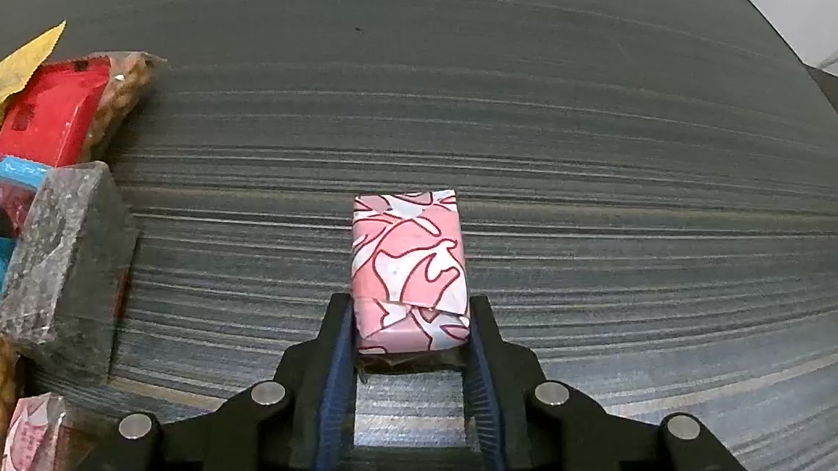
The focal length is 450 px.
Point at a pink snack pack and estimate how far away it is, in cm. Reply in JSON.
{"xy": [409, 283], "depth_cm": 11.2}
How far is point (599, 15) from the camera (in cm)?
25.3
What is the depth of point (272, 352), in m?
0.120
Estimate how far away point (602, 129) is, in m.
0.185
